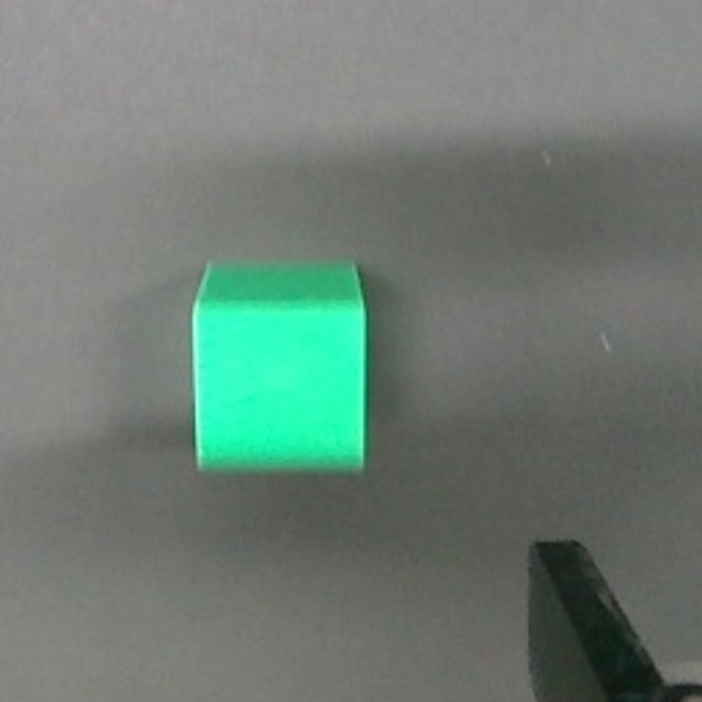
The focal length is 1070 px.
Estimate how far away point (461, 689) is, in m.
0.264
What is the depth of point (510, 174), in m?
0.240
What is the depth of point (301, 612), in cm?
26.0
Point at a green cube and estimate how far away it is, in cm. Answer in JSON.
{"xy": [276, 328], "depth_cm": 20.8}
